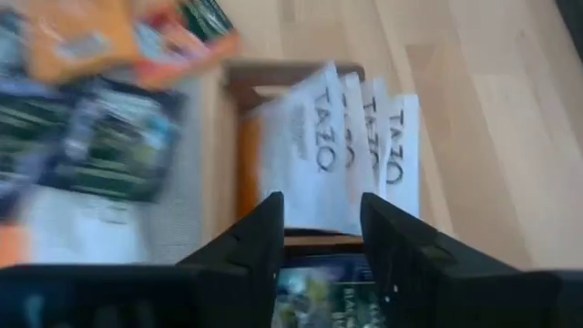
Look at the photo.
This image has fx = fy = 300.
> Sweeping the frontmost white packet located at x=302, y=147 farther from the orange-red packet located at x=79, y=39: fingers go on which side of the frontmost white packet located at x=302, y=147, left or right, in the camera view?
left
> If a depth map placed the frontmost white packet located at x=302, y=147 at the distance where the orange-red packet located at x=79, y=39 really is, would the mapped distance for the frontmost white packet located at x=302, y=147 be too low or too high?
too high
> To help a person at the camera spot the orange-red packet located at x=79, y=39, should I tell them it's left or right of the frontmost white packet located at x=302, y=147?
left
